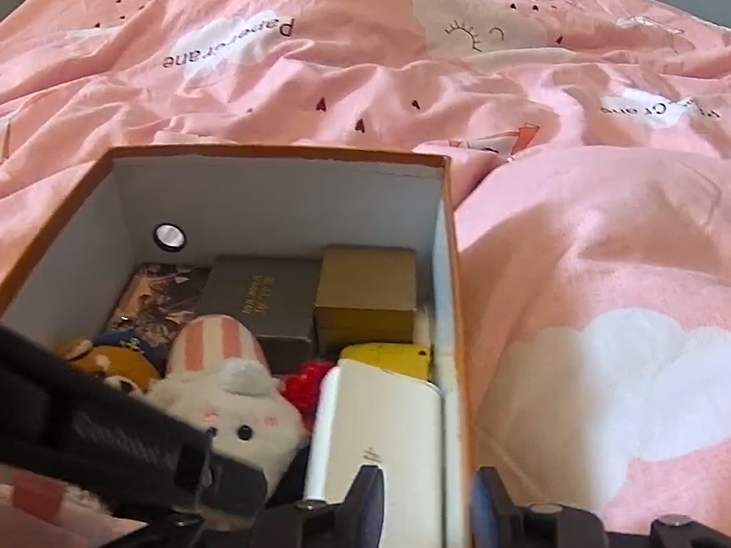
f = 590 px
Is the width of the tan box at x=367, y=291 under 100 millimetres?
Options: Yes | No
Yes
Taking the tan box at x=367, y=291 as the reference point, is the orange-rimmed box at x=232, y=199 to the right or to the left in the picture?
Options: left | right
left
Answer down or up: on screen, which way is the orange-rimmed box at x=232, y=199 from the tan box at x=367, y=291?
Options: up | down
up
